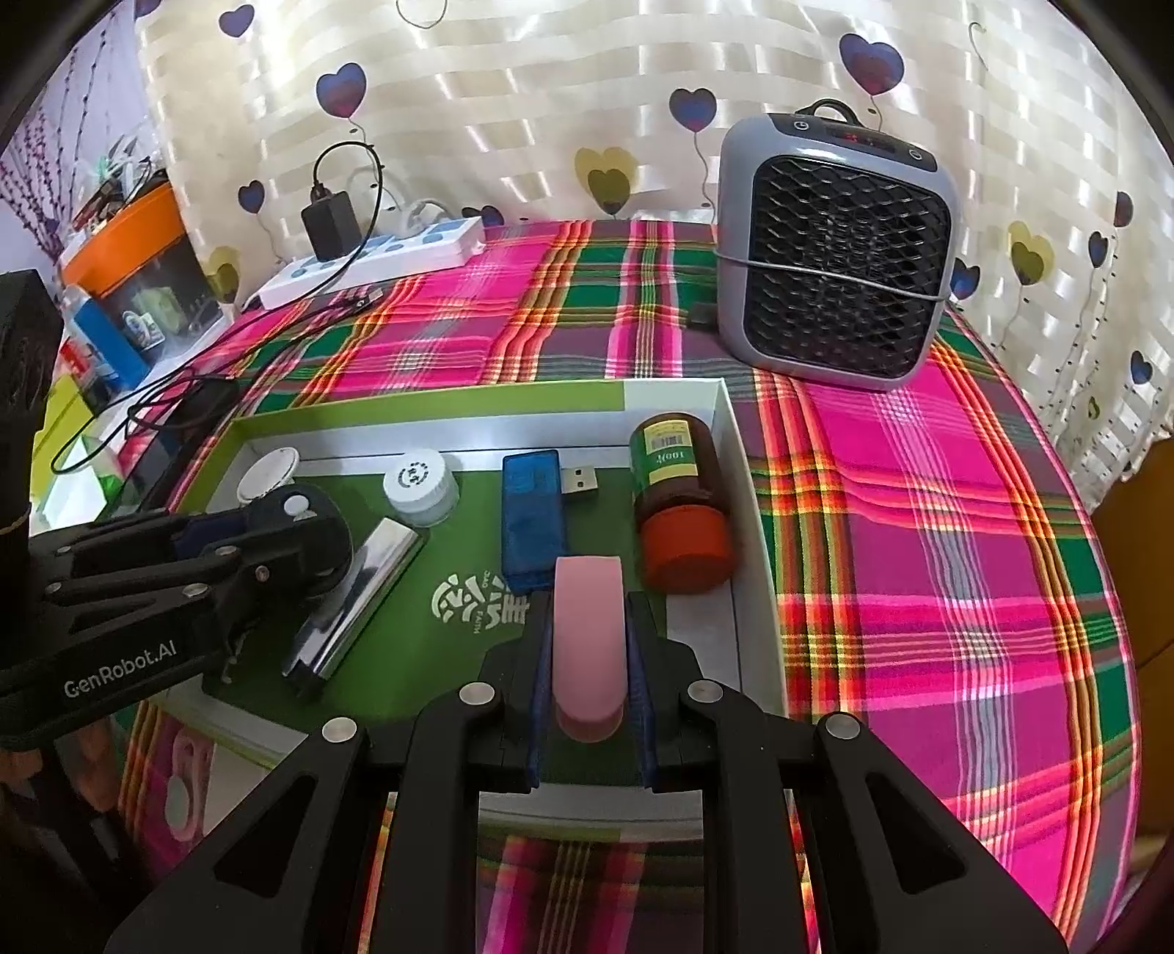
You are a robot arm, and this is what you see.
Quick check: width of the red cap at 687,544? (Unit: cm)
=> 2.7 centimeters
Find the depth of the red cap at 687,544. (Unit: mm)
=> 125 millimeters
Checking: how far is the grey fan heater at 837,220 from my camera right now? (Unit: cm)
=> 14.0 centimeters
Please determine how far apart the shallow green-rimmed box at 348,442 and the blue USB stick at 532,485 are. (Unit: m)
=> 0.102 meters
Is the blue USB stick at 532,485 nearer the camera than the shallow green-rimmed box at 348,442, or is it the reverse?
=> the blue USB stick
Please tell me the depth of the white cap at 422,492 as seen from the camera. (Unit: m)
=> 0.159 meters
